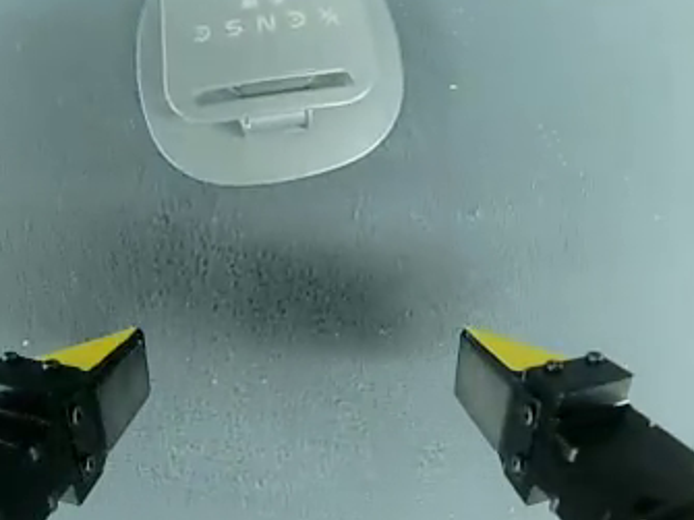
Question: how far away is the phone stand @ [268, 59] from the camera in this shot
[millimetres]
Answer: about 105mm

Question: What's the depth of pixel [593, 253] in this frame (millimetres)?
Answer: about 150mm

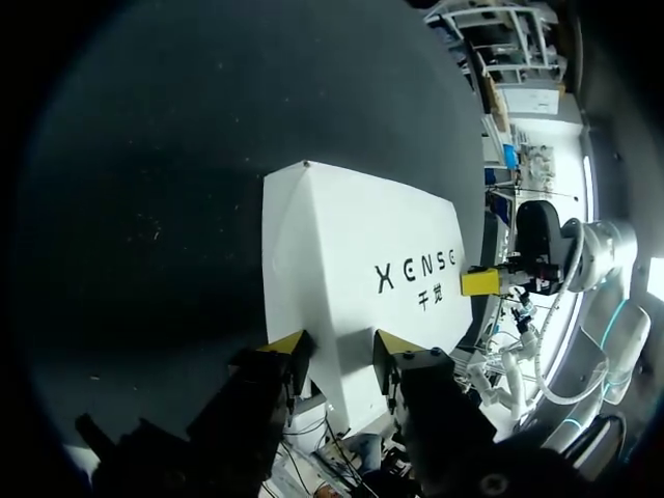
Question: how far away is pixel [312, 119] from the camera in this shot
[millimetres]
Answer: about 135mm

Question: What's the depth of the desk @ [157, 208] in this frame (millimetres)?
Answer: about 80mm

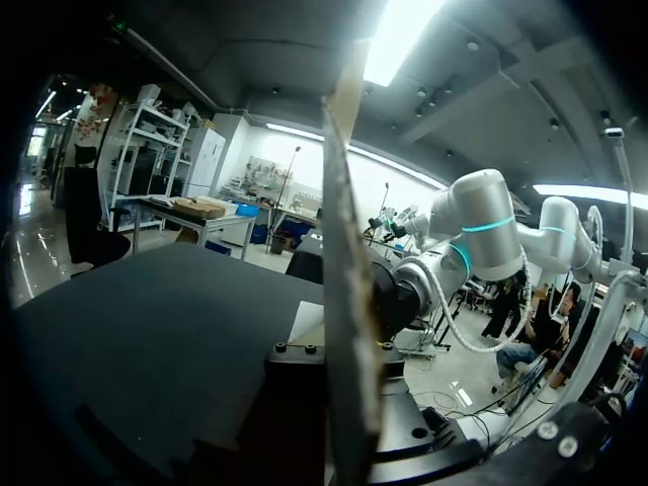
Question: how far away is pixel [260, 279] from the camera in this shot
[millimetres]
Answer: about 603mm

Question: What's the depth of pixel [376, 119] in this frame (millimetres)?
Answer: about 3918mm

